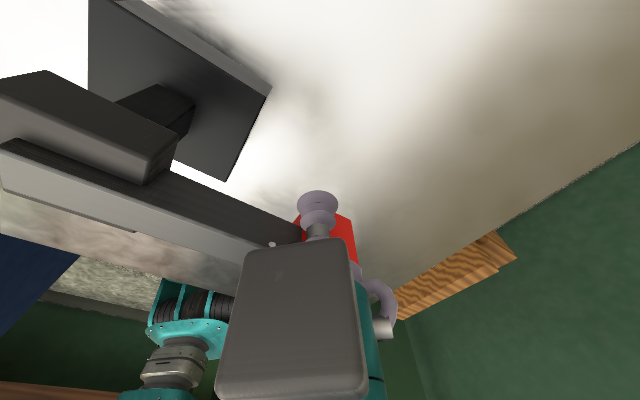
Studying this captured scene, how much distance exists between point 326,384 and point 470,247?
1.290 meters

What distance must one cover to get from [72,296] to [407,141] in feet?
10.373

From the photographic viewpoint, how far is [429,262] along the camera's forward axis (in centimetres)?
42.6

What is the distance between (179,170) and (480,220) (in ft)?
1.464

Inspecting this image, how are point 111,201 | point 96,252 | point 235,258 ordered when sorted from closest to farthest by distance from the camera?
point 111,201
point 235,258
point 96,252

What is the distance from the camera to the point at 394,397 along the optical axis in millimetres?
1351

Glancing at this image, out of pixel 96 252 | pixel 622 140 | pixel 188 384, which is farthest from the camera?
pixel 188 384

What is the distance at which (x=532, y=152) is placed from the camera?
0.927ft

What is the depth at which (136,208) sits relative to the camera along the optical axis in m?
0.108

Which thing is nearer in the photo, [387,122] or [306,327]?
[306,327]

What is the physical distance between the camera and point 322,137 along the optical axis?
26.6 centimetres

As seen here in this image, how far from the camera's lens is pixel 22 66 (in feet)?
0.710

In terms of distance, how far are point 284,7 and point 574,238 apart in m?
1.837

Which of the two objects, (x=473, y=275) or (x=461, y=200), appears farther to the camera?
(x=473, y=275)

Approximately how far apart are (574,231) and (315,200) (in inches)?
72.51

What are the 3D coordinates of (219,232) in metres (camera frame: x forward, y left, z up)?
(0.120, 0.054, -0.017)

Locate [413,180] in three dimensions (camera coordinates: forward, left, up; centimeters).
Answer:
(30.7, -12.7, 2.7)

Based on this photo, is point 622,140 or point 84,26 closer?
point 84,26

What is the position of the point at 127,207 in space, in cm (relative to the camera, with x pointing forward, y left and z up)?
(10.8, 9.2, -0.4)

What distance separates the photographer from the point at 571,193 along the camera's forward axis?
135.0cm

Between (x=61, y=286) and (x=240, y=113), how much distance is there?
3001 mm

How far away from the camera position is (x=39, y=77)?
10.0cm

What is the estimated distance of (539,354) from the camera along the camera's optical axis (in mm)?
1185
